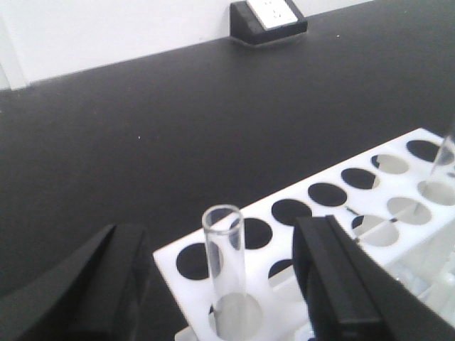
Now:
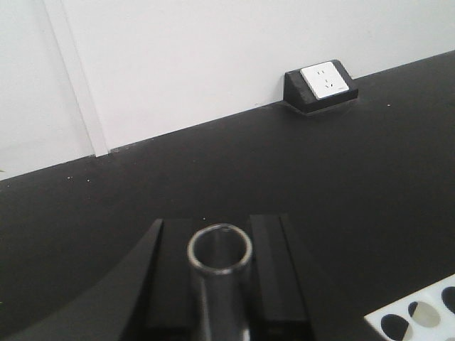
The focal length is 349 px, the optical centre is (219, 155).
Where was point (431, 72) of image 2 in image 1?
[379, 10]
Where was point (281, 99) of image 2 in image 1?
[228, 34]
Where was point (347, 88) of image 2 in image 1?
[295, 19]
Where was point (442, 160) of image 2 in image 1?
[393, 77]
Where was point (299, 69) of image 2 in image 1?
[245, 0]
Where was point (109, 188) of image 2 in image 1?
[24, 117]
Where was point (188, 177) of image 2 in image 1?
[120, 103]
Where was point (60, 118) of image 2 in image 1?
out of view
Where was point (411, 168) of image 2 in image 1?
[362, 84]
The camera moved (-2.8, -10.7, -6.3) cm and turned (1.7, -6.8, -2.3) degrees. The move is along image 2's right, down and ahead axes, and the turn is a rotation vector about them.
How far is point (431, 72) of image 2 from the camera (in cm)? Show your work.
Match in image 1: (379, 10)
Lens distortion: small
Without the rotation = (379, 10) rotated by (-1.7, 6.8, 2.3) degrees = (436, 21)
Disparity in y = 21 - 72 = -51 px
Pixels from centre = 21 - 155 = -134 px
Depth = (focal length · move down - pixels from centre · move ahead) / disparity = (349 · (-10.7) - (-134) · (-6.3)) / (-51) = (-3734.3 - 844.2) / (-51) = -4578.5 / (-51) = 89.8 cm
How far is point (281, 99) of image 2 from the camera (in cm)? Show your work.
Match in image 1: (228, 34)
Lens distortion: small
Without the rotation = (228, 34) rotated by (-1.7, 6.8, 2.3) degrees = (274, 46)
Disparity in y = 46 - 99 = -53 px
Pixels from centre = 46 - 155 = -109 px
Depth = (focal length · move down - pixels from centre · move ahead) / disparity = (349 · (-10.7) - (-109) · (-6.3)) / (-53) = (-3734.3 - 686.7) / (-53) = -4421 / (-53) = 83.4 cm
